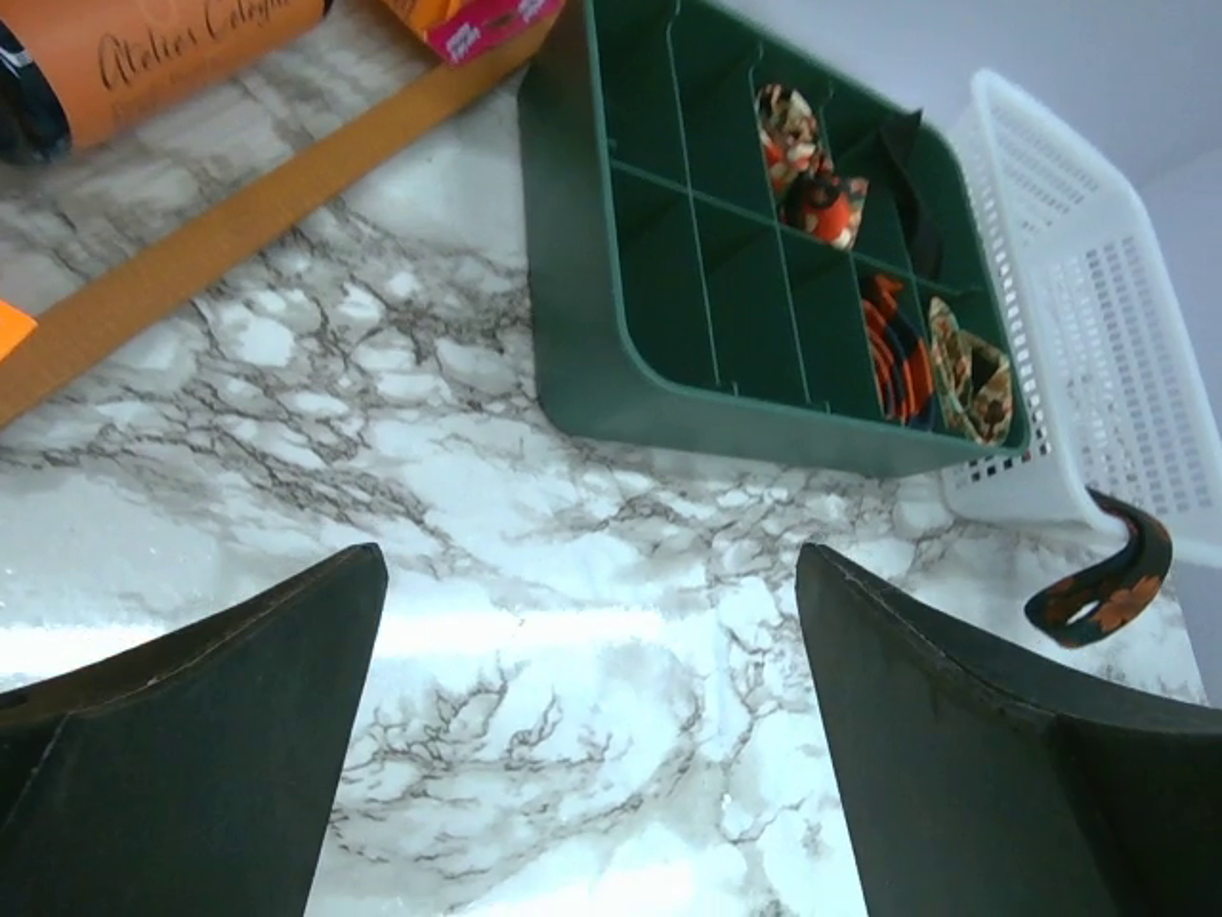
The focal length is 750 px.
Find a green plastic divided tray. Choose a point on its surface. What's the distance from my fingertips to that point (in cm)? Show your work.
Where the fingertips would meet: at (584, 562), depth ≈ 14.9 cm
Green plastic divided tray: at (701, 325), depth ≈ 34.6 cm
Forward = object depth − fingertip depth = 34.6 − 14.9 = 19.7 cm
Right of the fingertips ≈ 4.6 cm
Down from the fingertips ≈ -8.4 cm
Total distance = √(forward² + right² + down²) = √(19.7² + 4.6² + (-8.4)²) = 21.9 cm
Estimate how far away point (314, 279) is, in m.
0.314
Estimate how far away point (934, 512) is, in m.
0.519
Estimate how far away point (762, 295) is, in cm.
39.5
